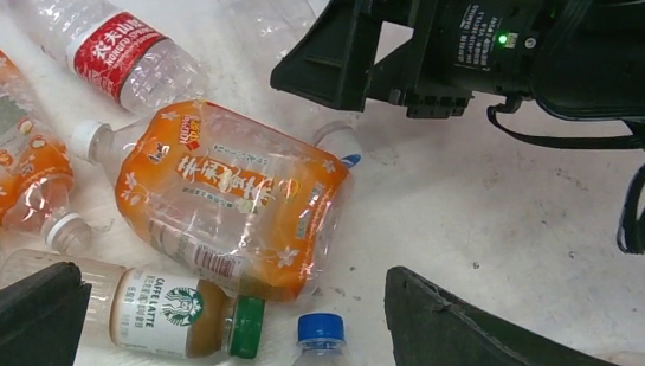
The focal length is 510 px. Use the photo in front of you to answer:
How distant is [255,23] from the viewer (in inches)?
18.86

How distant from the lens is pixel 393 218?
0.41m

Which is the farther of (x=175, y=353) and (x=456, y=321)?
(x=175, y=353)

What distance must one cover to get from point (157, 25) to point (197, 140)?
0.592 feet

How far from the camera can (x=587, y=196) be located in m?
0.45

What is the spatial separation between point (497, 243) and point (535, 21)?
0.19m

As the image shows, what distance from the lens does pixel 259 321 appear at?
0.32m

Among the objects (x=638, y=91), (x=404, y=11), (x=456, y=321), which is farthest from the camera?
(x=404, y=11)

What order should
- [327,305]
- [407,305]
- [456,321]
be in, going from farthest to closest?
[327,305], [407,305], [456,321]

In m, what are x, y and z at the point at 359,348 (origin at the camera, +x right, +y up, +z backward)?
(0.025, -0.116, -0.359)

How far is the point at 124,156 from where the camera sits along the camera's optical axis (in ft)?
1.09

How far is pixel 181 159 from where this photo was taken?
337 mm

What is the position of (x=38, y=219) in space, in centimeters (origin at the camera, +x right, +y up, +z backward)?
(-19.2, -2.4, -32.2)

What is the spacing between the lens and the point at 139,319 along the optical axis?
0.966ft

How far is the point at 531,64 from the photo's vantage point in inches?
10.77

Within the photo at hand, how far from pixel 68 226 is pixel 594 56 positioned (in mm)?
313

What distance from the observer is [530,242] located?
41.9 centimetres

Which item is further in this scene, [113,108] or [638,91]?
[113,108]

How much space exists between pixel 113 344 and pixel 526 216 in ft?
1.07

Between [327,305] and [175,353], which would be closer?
[175,353]

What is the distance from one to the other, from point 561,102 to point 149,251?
0.909 feet

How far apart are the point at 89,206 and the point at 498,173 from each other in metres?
0.33

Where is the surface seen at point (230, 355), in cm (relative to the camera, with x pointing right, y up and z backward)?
(-5.8, -10.9, -31.3)
